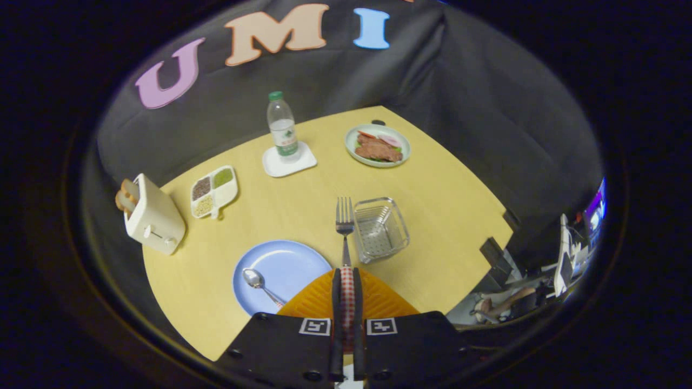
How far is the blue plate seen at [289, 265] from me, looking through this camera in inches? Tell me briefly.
12.1 inches.
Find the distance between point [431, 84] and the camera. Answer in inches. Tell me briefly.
Roughly 24.8 inches.
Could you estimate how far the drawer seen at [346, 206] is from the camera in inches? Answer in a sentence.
I can't spot any drawer.
